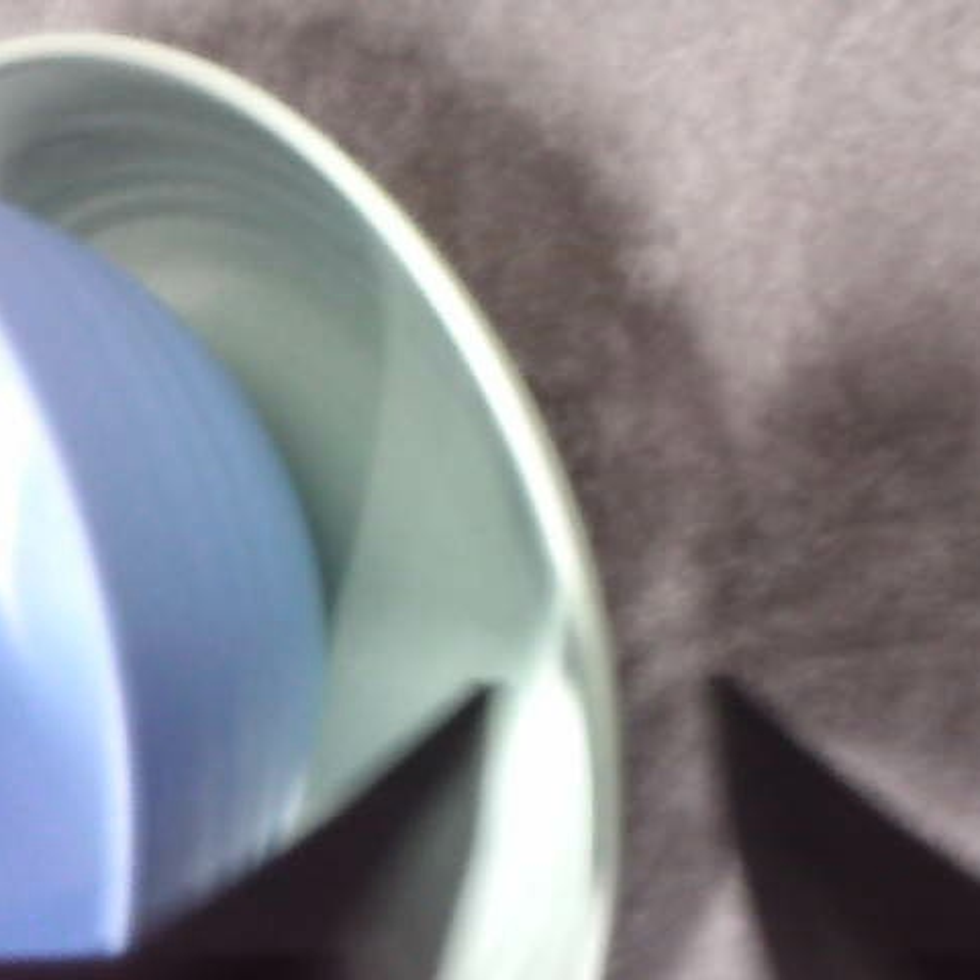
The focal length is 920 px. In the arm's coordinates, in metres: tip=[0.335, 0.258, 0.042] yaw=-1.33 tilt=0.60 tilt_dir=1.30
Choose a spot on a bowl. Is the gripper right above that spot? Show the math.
Bowl: pixel (72, 615)
Going straight down, the gripper lands at: (607, 708)
Error right in the picture ≈ -0.080 m
Error up in the picture ≈ 0.007 m
Picture right, in the arm's axes = (cos(yaw), sin(yaw)) = (cos(-1.33), sin(-1.33)) = (0.238, -0.971)
Picture up, in the arm's axes = (-sin(yaw), cos(yaw)) = (0.971, 0.238)
Move = error right × picture right + error up × picture up = -0.080 × (0.238, -0.971) + 0.007 × (0.971, 0.238) = (-0.012, 0.079) m
Goal = tip + move = (0.335, 0.258) + (-0.012, 0.079) = (0.323, 0.337) m
Length of the move = √((-0.012)² + 0.079²) = 0.080 m
Lined up (within 0.02 m)? 0.080 ≥ 0.02, so no
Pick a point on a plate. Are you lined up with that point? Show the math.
Plate: pixel (462, 470)
Going straight down, the gripper lands at: (607, 708)
Error right in the picture ≈ -0.016 m
Error up in the picture ≈ 0.032 m
Picture right, in the arm's axes = (cos(yaw), sin(yaw)) = (cos(-1.33), sin(-1.33)) = (0.238, -0.971)
Picture up, in the arm's axes = (-sin(yaw), cos(yaw)) = (0.971, 0.238)
Move = error right × picture right + error up × picture up = -0.016 × (0.238, -0.971) + 0.032 × (0.971, 0.238) = (0.027, 0.023) m
Goal = tip + move = (0.335, 0.258) + (0.027, 0.023) = (0.362, 0.281) m
Length of the move = √(0.027² + 0.023²) = 0.035 m
Lined up (within 0.02 m)? 0.035 ≥ 0.02, so no
